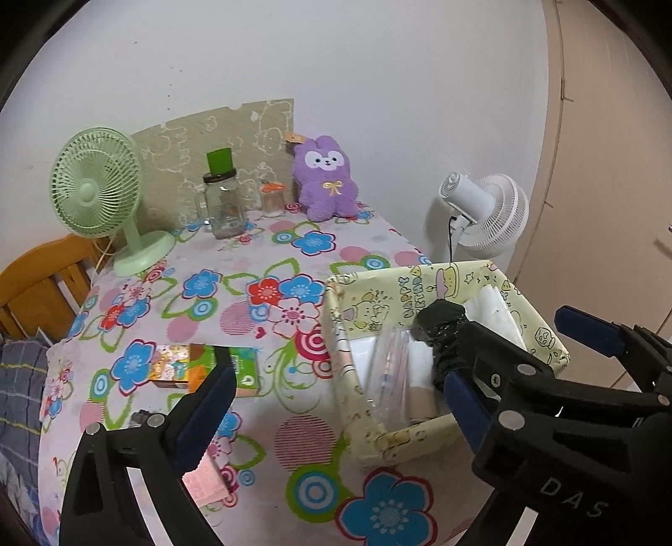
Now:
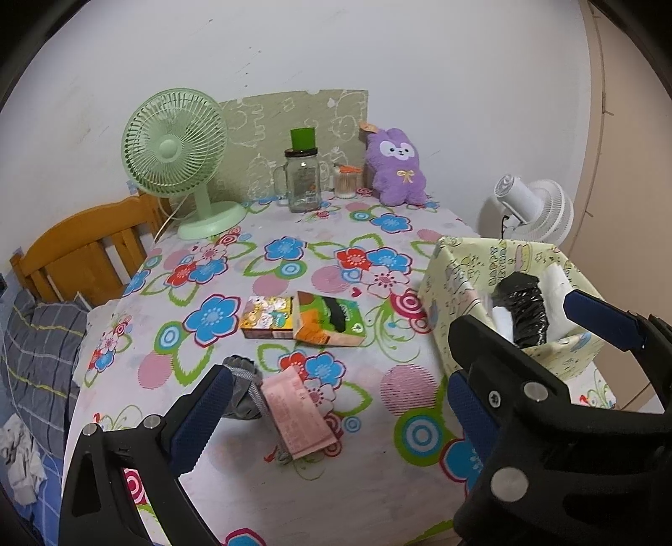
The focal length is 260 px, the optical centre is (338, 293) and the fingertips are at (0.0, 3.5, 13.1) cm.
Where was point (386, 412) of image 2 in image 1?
[279, 467]
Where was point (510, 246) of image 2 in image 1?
[426, 273]
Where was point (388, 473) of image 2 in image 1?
[281, 528]
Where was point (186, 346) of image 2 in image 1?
[113, 395]
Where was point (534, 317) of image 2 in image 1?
[456, 356]
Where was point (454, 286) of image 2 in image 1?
[332, 342]
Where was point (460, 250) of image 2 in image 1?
[358, 287]
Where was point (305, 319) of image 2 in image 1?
[193, 376]
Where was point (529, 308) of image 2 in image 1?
[452, 344]
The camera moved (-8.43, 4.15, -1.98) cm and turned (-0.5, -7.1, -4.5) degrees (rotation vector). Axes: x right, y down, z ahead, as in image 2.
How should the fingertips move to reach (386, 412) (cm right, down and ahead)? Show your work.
In image 1: (279, 467)
Lens distortion: too large to triangulate
Estimated depth ≈ 21.4 cm
Right of the camera ≈ 4.3 cm
Down from the camera ≈ 10.7 cm
From the fingertips = (right, down, depth) − fingertips = (4.3, 10.7, 21.4) − (0.0, 3.5, 13.1) = (4.3, 7.2, 8.3) cm
Between the fingers? no
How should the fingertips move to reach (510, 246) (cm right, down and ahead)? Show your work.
In image 1: (426, 273)
Lens distortion: too large to triangulate
Estimated depth ≈ 25.5 cm
Right of the camera ≈ 20.4 cm
Down from the camera ≈ -5.6 cm
From the fingertips = (right, down, depth) − fingertips = (20.4, -5.6, 25.5) − (0.0, 3.5, 13.1) = (20.4, -9.1, 12.4) cm
Between the fingers? no
